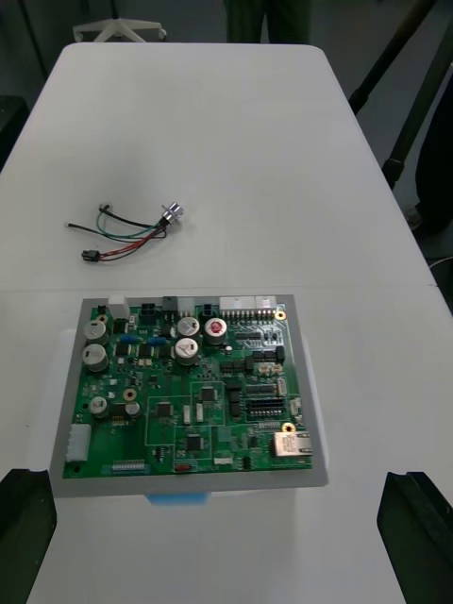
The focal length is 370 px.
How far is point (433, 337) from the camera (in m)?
0.489
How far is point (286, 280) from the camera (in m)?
0.534
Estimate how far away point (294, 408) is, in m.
0.278
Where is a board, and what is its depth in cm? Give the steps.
Pixel: (245, 399)
Opposite edges: (77, 389), (296, 380)
Size in pixels = sqrt((296 - 77)^2 + (389 - 380)^2) = 219 px
True size: about 16.9 cm
Depth = focal length * true size / size in pixels = 370 * 16.9 / 219 = 28.6 cm
